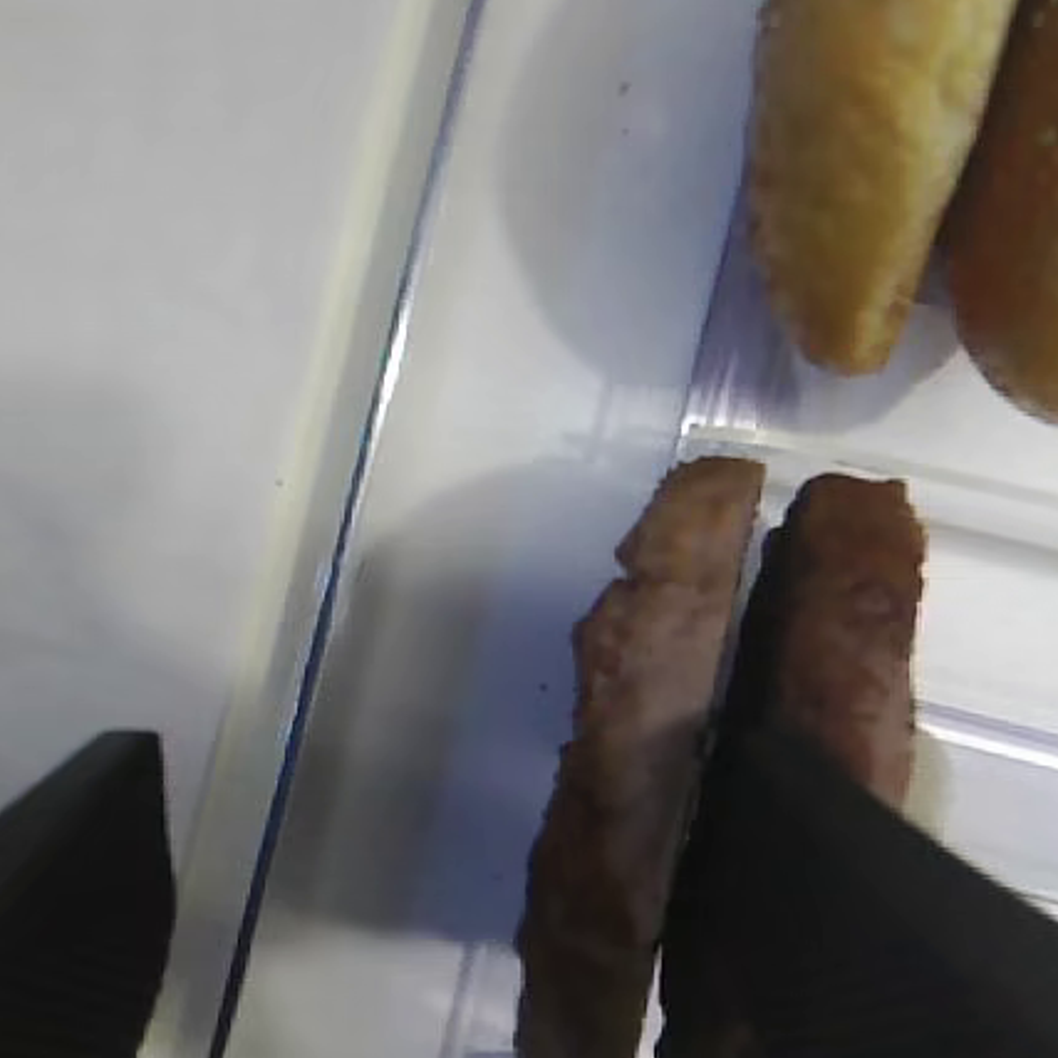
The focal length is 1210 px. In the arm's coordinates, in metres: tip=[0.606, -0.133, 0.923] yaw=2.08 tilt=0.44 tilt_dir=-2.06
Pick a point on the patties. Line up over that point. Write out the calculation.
Patties: pixel (714, 791)
Going straight down, the gripper lands at: (592, 670)
Gap right in the image ~ 0.025 m
Gap up in the image ~ -0.002 m
Image right, in the arm's axes = (cos(yaw), sin(yaw)) = (cos(2.08), sin(2.08)) = (-0.487, 0.873)
Image up, in the arm's axes = (-sin(yaw), cos(yaw)) = (-0.873, -0.487)
Move = gap right * image right + gap up * image up = 0.025 * (-0.487, 0.873) + (-0.002) * (-0.873, -0.487) = (-0.010, 0.023) m
Target = tip + move = (0.606, -0.133) + (-0.010, 0.023) = (0.596, -0.110) m
Length of the move = sqrt((-0.010)**2 + 0.023**2) = 0.025 m
Lined up before moving (within 0.02 m)? 0.025 >= 0.02, so no
